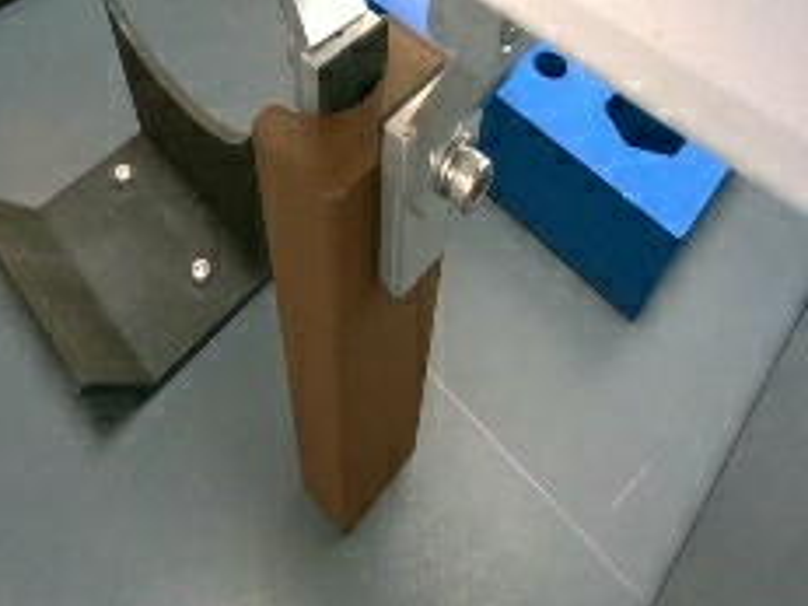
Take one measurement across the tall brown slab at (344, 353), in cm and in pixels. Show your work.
Real span ≈ 13.9 cm
Opposite edges: (342, 530), (349, 113)
Span in pixels = √((349 − 342)² + (530 − 113)²) = 417 px
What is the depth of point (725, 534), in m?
0.220
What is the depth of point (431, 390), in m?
0.268
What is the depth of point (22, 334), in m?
0.280
